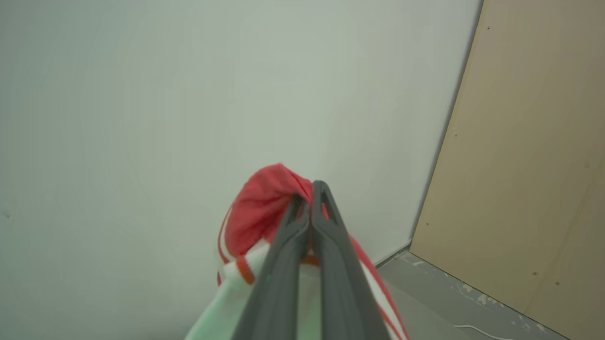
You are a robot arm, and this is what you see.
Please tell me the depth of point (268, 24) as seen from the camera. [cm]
Approx. 51.4cm
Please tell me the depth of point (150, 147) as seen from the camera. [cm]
Approx. 43.0cm
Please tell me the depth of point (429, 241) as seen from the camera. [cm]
Approx. 120.4cm
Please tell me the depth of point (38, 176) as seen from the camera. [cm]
Approx. 33.7cm
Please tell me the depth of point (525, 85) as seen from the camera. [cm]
Approx. 88.8cm
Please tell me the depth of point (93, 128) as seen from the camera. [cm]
Approx. 37.0cm
